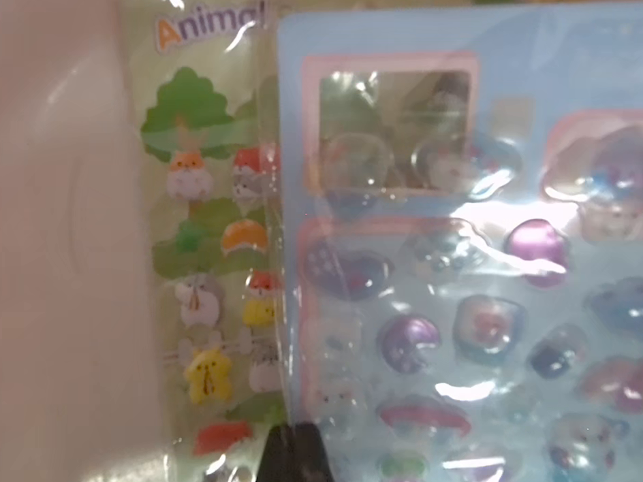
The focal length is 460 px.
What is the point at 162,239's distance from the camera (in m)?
0.10

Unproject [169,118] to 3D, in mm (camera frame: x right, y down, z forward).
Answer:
(-33, -25, 95)

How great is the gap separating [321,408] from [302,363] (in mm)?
12

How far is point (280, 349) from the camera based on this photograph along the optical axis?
116 millimetres

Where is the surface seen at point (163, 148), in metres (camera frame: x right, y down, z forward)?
(-0.035, -0.019, 0.098)

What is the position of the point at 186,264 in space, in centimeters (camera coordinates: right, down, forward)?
(-3.2, 0.5, 10.8)

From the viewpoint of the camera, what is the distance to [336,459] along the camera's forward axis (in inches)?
4.89

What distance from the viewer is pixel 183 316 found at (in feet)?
0.36

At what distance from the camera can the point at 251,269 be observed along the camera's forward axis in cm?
11.0

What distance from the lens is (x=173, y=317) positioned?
0.363ft

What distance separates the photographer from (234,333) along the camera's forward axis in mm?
114

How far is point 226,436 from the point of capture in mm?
119

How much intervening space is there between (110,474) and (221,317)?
48 millimetres

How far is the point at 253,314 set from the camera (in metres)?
0.11

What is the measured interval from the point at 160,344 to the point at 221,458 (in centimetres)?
3.2
